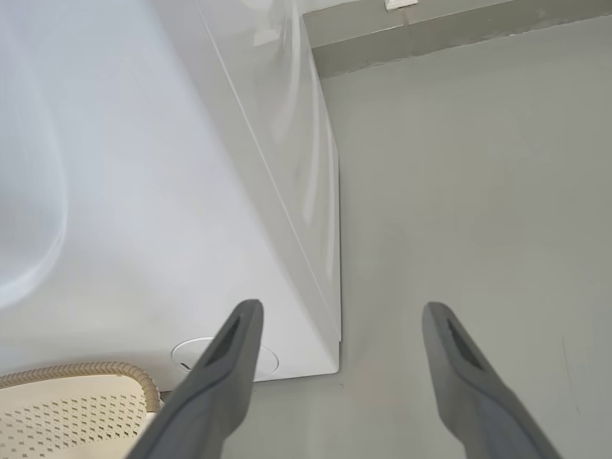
> closest to cam between pixel (x=195, y=328) and the basket at pixel (x=11, y=444)?
It's pixel (x=195, y=328).
> At what distance from the camera does pixel (x=180, y=99) appear?
Its depth is about 19.1 centimeters.
> In this photo, does pixel (x=301, y=59) lie less than 100 centimeters from the point the shot was taken from? True or false?
True
> Which one is deeper in the image, pixel (x=381, y=147) or pixel (x=29, y=139)?
Pixel (x=381, y=147) is further.
> For this image, is pixel (x=257, y=222) less than 50 centimeters away from the camera? True or false?
True
> I'd like to know the distance between the basket at pixel (x=11, y=444) and pixel (x=257, y=222).
About 41.4 centimeters.
> At what distance from the camera does pixel (x=377, y=210) appear?
That's 55.0 centimeters.
